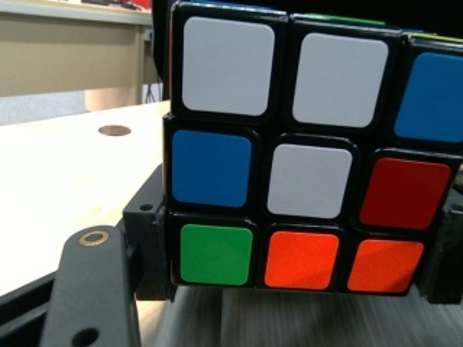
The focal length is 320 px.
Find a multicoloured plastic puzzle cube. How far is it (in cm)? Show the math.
Location: (320, 125)
Edge pixels: (165, 141), (459, 164)
Apparent size = sqrt((459 - 165)**2 + (164 - 141)**2) = 295 px
Real size ~ 6.8 cm
Distance from the camera = focal length * real size / apparent size = 320 * 6.8 / 295 = 7.4 cm
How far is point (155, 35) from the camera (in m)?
1.508
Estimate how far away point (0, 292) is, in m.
0.217
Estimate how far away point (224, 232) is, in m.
0.078
